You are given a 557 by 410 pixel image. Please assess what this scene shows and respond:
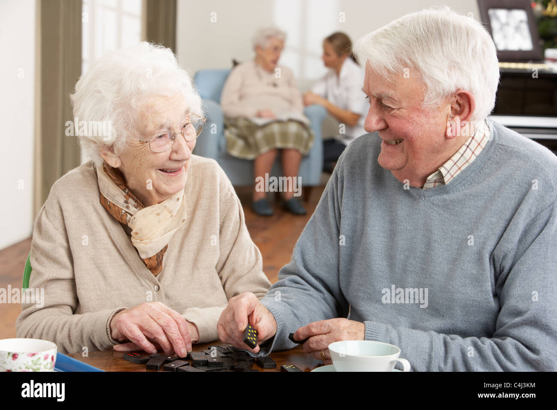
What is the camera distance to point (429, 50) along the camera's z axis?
1.15 m

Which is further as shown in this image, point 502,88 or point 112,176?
point 502,88

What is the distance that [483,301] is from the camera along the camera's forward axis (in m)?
1.17

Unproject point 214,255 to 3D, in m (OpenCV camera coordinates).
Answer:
(-0.16, 0.13, 1.54)

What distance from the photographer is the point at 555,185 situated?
1146 millimetres

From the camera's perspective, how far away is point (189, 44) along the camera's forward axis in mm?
6801

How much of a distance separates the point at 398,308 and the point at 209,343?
1.27ft

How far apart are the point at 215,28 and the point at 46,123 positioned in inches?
121

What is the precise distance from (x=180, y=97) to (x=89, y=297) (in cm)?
52

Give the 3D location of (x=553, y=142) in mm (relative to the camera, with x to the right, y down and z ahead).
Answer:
(1879, -429, 4199)

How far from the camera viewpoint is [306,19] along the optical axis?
6.78 meters

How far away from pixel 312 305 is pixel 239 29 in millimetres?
5919

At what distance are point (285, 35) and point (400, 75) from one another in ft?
15.5

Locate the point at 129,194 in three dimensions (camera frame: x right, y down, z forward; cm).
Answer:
(-36, -3, 148)

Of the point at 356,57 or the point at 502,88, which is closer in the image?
the point at 356,57

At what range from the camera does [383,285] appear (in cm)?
128

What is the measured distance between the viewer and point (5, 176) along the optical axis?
3.85 meters

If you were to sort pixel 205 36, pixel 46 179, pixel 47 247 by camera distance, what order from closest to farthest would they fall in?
pixel 47 247 → pixel 46 179 → pixel 205 36

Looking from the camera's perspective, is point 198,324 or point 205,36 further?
point 205,36

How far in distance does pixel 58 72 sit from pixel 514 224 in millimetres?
3706

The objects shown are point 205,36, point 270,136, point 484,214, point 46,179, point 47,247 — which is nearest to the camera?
point 484,214

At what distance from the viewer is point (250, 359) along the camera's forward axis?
1.02 meters

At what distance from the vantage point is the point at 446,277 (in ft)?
3.94
